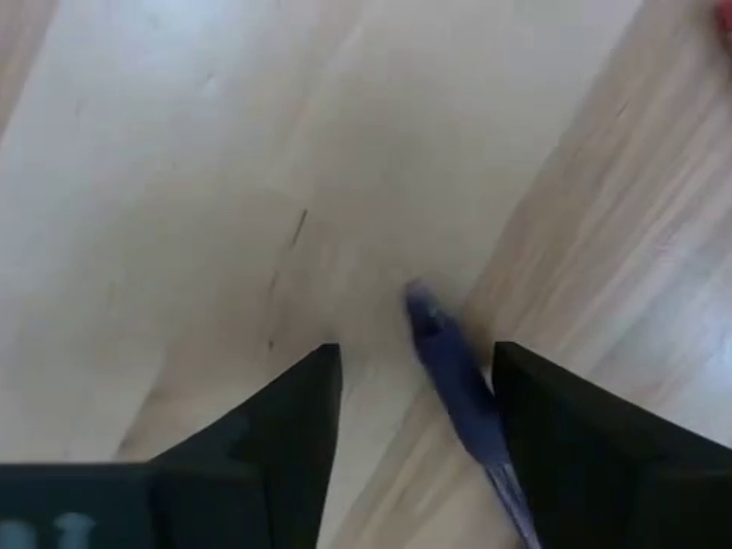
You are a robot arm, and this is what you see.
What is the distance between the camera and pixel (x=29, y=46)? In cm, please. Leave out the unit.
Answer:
7.6
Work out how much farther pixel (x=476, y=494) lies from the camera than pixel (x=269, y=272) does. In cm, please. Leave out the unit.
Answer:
2.2
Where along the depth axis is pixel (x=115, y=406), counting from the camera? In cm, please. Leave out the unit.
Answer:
9.8
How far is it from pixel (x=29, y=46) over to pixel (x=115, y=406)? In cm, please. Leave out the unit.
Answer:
6.5
